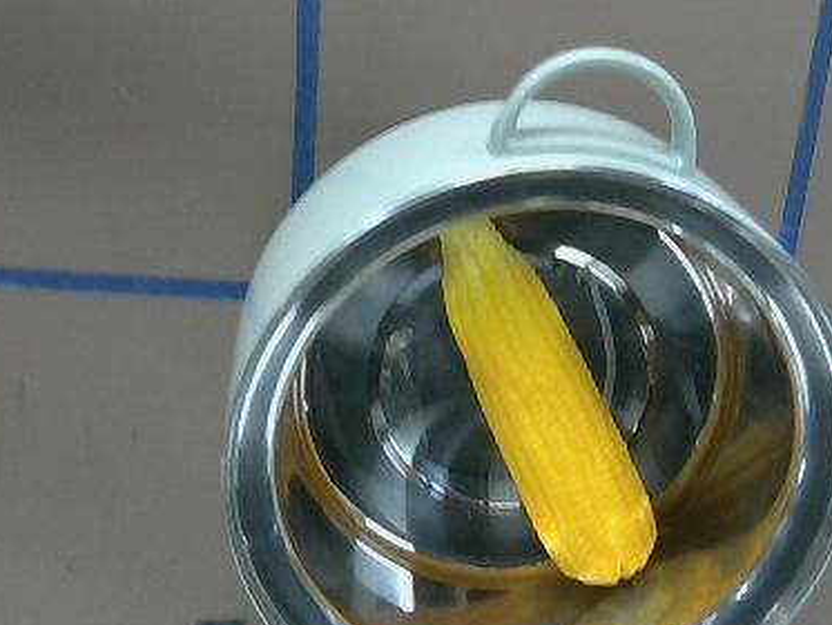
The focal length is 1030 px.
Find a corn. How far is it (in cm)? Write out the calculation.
Position in the image: (545, 411)
Edge pixels: (489, 425), (595, 378)
Apparent size = √((595 − 489)² + (425 − 378)²) = 116 px
True size ≈ 4.9 cm
Distance = focal length × true size / apparent size = 1030 × 4.9 / 116 = 43.5 cm
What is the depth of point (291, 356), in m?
0.36
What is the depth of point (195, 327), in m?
0.49
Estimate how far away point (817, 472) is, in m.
0.40
